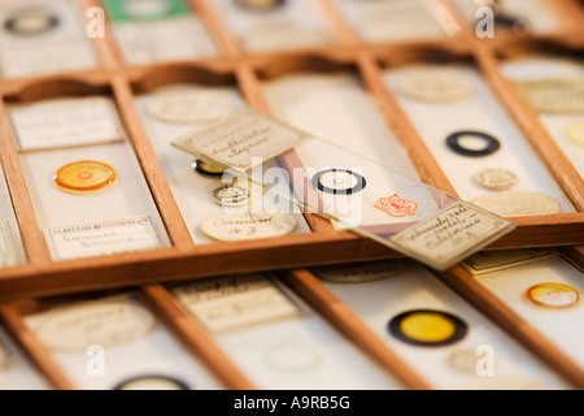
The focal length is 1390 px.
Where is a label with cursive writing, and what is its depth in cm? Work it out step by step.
Location: (236, 302)
Edge pixels: (173, 293), (305, 311)
Apparent size = √((305 − 173)² + (311 − 293)²) = 133 px
Physical size ≈ 2.6 cm
Distance from the camera = focal length × physical size ÷ apparent size = 1390 × 2.6 ÷ 133 = 27.2 cm
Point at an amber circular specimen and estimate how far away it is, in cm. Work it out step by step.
Location: (427, 328)
Edge pixels: (389, 326), (466, 329)
Apparent size = √((466 − 389)² + (329 − 326)²) = 77 px
Physical size ≈ 1.5 cm
Distance from the camera = focal length × physical size ÷ apparent size = 1390 × 1.5 ÷ 77 = 27.1 cm
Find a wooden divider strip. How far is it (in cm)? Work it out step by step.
Location: (151, 167)
Edge pixels: (114, 76), (184, 248)
Apparent size = √((184 − 114)² + (248 − 76)²) = 186 px
Physical size ≈ 4.0 cm
Distance from the camera = focal length × physical size ÷ apparent size = 1390 × 4.0 ÷ 186 = 29.9 cm
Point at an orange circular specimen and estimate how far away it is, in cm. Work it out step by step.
Location: (85, 177)
Edge pixels: (53, 178), (116, 173)
Apparent size = √((116 − 53)² + (178 − 173)²) = 63 px
Physical size ≈ 1.3 cm
Distance from the camera = focal length × physical size ÷ apparent size = 1390 × 1.3 ÷ 63 = 28.7 cm
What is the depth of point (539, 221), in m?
0.284
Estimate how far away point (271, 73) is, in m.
0.346
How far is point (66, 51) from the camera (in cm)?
35.0
